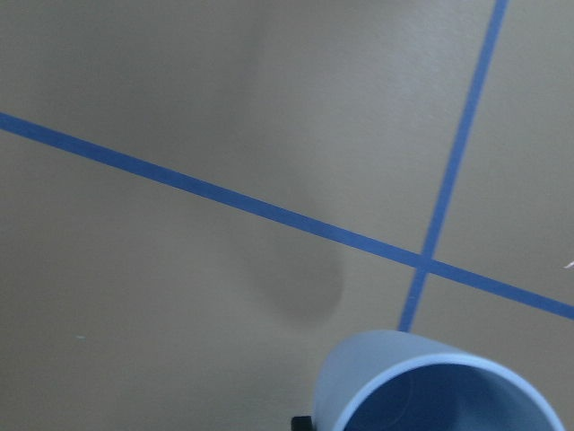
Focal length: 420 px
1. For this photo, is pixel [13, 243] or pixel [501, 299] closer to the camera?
Looks like pixel [13, 243].
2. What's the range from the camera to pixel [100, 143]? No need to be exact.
Close to 268 mm.
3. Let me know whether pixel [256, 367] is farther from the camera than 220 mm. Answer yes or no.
yes
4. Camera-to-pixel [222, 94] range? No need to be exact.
I'd say 281 mm.
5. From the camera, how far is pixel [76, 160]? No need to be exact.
Depth: 265 mm.
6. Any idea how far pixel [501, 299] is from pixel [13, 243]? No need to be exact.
I'd say 338 mm.
